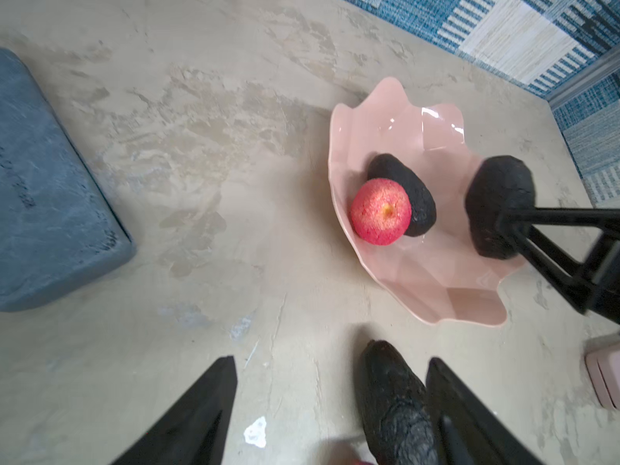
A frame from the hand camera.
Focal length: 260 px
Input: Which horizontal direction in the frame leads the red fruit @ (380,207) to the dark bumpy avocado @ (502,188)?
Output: Right
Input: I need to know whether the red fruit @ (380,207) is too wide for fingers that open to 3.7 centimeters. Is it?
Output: Yep
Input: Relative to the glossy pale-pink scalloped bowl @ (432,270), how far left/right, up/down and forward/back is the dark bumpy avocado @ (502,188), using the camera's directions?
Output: Right: 2.9 centimeters / up: 7.9 centimeters / back: 7.7 centimeters
